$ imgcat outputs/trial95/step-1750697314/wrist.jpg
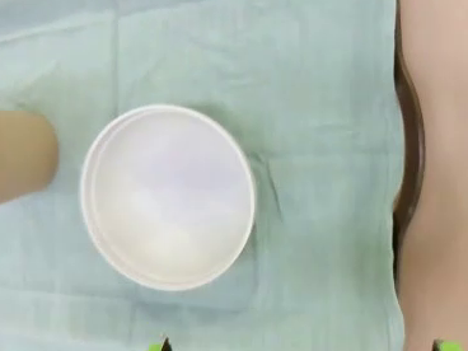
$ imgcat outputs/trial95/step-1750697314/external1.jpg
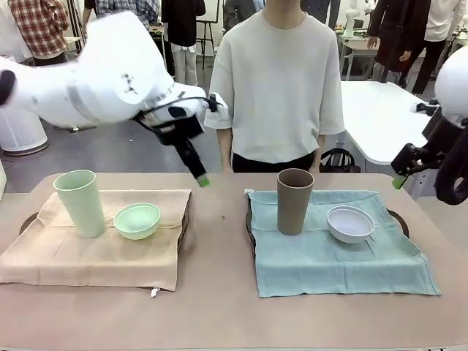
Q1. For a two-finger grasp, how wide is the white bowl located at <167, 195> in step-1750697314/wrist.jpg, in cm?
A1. 11.7 cm

